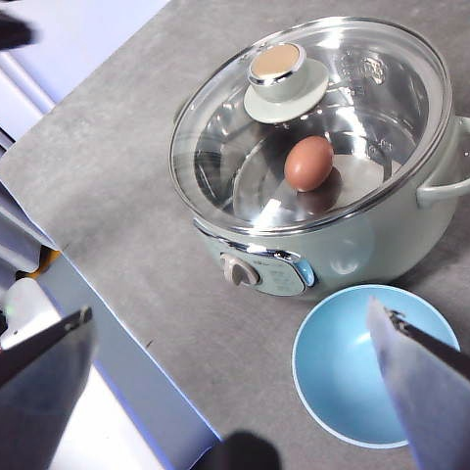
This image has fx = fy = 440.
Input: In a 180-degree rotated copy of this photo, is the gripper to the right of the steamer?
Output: yes
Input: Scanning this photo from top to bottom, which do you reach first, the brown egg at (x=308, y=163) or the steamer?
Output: the brown egg
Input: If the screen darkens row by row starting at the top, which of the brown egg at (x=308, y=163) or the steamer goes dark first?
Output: the brown egg
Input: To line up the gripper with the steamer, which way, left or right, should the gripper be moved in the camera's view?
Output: right
